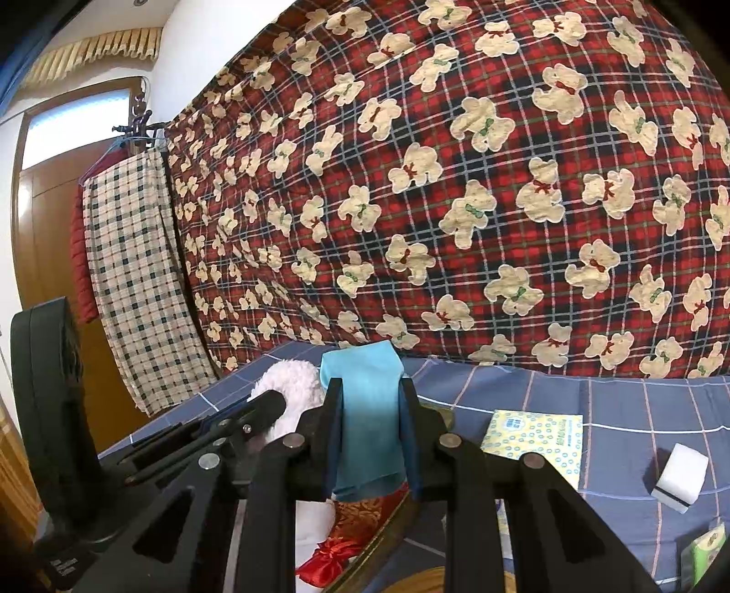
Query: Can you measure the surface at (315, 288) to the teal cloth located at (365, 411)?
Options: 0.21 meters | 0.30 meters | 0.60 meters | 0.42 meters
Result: 0.42 meters
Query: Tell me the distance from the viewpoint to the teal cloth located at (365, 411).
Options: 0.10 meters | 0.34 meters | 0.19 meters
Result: 0.10 meters
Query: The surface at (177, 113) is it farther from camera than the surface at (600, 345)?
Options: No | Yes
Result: Yes
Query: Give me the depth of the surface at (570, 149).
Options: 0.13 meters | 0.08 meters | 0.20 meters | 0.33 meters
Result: 0.20 meters
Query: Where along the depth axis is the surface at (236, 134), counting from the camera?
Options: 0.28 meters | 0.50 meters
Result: 0.50 meters
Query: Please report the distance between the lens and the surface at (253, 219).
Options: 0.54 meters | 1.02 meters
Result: 0.54 meters
